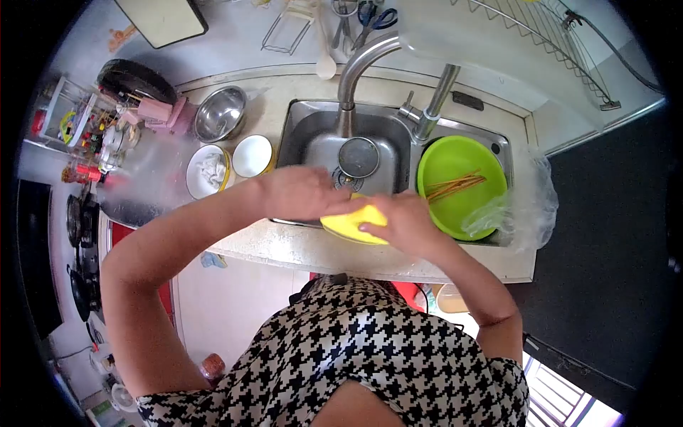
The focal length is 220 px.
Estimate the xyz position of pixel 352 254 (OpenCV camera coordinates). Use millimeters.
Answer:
(11, 94, 544)

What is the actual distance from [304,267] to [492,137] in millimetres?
711

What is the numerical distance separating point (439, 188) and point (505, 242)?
0.266 metres

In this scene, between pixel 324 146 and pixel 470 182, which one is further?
pixel 324 146

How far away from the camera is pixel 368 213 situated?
0.316m

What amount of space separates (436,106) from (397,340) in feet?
1.523

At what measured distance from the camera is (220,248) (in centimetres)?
53.8

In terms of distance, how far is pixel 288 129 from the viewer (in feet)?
1.926

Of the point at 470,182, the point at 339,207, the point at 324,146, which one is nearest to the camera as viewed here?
the point at 339,207

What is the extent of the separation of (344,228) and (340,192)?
0.083 m

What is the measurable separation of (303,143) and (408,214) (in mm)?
526

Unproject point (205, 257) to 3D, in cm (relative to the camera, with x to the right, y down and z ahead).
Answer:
(-97.8, 28.0, 123.5)

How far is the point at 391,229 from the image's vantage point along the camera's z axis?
299 mm

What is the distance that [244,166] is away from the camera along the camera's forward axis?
1.694ft

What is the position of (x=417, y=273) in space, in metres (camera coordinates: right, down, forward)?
(0.179, 0.148, 0.533)

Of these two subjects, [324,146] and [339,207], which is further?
[324,146]

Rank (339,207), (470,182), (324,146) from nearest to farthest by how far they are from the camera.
(339,207) → (470,182) → (324,146)

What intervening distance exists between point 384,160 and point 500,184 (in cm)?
41.6

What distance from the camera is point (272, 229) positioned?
54.7cm

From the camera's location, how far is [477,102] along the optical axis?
1.748 ft

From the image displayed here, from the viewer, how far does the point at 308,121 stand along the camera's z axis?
0.616m

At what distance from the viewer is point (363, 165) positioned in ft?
2.443
